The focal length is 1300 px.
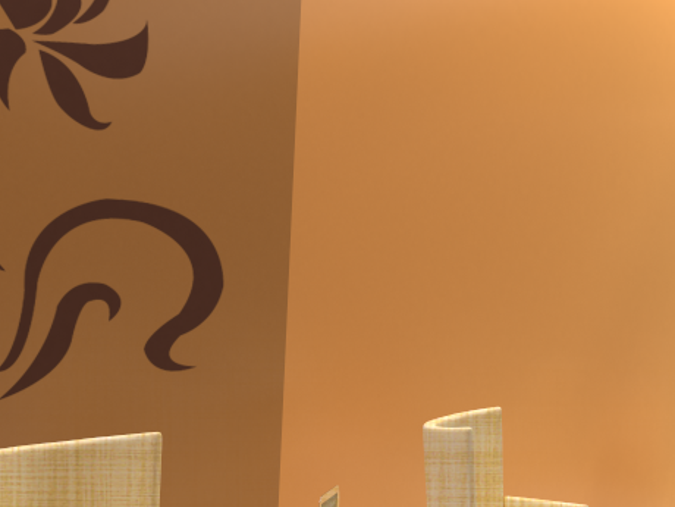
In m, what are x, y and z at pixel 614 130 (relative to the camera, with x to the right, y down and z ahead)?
(1.37, -0.61, 6.54)

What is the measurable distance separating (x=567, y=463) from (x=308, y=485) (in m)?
1.75

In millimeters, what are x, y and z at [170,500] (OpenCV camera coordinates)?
(-604, 893, 4666)

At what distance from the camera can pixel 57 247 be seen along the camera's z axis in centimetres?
431

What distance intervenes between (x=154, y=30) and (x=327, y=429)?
1729 millimetres

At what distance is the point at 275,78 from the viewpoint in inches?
195

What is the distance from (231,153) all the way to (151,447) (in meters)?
1.34

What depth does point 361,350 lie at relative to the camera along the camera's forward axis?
5336 millimetres

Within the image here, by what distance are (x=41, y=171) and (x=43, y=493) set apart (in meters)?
1.09

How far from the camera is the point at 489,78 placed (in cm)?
585

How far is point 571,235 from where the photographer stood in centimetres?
633

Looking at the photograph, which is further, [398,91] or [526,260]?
[526,260]

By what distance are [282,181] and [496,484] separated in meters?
1.42

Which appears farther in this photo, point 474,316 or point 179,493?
point 474,316

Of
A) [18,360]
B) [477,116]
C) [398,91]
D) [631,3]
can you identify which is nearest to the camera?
[18,360]

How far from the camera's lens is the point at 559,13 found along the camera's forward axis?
6193mm

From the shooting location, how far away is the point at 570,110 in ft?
20.6

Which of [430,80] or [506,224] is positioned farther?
[506,224]

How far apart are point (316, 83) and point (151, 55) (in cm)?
79

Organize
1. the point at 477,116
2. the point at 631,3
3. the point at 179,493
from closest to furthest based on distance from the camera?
the point at 179,493, the point at 477,116, the point at 631,3

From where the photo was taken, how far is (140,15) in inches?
178

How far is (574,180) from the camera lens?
633cm

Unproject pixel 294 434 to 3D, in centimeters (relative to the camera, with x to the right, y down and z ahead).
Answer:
(-17, 71, 508)
